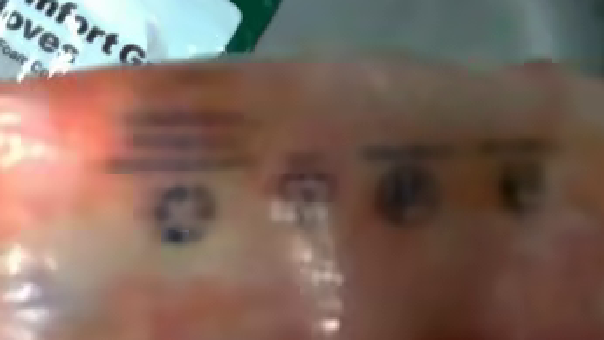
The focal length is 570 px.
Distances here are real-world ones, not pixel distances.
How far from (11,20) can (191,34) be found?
0.041 meters

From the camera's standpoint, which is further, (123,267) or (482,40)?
(482,40)

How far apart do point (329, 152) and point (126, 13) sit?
0.320 ft

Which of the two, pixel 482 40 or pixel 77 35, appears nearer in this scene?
pixel 77 35

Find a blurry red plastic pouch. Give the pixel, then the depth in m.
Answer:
(295, 297), 0.052 m

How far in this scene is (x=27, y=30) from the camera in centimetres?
12.5

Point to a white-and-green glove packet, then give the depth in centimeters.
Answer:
[88, 0], 13.0 centimeters

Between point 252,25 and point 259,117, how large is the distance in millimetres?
100

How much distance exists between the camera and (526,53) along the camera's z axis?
16.6 centimetres

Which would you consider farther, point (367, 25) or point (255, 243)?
point (367, 25)

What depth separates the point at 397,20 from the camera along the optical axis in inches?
6.24

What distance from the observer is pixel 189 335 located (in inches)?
1.97

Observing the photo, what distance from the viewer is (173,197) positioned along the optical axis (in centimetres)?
5.1

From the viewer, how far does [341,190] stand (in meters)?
0.053

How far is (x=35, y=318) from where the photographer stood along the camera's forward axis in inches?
1.93

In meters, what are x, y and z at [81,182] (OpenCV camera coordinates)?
(-0.020, 0.001, 0.050)

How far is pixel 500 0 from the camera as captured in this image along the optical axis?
0.165m

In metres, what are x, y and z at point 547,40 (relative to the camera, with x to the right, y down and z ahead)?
(0.067, -0.035, 0.165)
